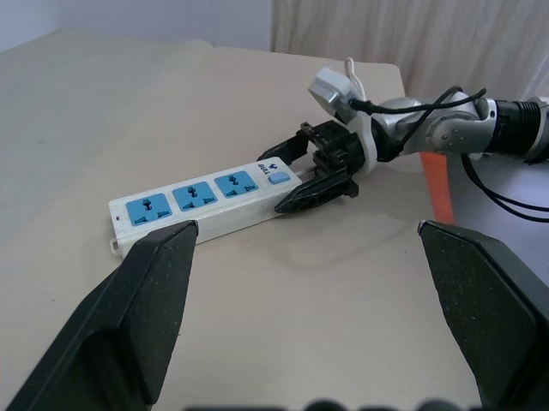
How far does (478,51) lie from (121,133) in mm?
1240

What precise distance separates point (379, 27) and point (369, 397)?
1.253 meters

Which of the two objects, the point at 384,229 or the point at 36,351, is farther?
the point at 384,229

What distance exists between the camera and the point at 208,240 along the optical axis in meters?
0.319

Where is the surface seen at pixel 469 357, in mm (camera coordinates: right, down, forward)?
(45, 35, 78)

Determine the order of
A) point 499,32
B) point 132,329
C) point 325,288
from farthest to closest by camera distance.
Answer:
point 499,32 → point 325,288 → point 132,329

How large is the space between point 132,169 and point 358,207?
10.24 inches

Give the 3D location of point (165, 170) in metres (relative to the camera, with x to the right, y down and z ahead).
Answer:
(-0.127, -0.043, 0.394)

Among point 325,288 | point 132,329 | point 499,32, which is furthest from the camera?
point 499,32

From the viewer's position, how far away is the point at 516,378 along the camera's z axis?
0.208 feet

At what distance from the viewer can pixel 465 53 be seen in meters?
1.177

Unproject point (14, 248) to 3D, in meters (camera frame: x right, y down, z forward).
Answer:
(-0.231, 0.036, 0.299)

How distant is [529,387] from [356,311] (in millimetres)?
212

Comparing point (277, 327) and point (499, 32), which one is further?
point (499, 32)

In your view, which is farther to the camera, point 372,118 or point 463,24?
point 463,24

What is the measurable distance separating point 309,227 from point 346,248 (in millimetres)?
43

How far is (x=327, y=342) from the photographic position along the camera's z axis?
0.811ft

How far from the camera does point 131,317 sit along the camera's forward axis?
6.2 centimetres

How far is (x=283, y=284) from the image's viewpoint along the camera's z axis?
11.20 inches

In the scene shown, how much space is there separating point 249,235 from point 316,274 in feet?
0.246

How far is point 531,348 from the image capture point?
6.1 centimetres

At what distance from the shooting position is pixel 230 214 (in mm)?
310

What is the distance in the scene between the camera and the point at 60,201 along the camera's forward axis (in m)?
0.347
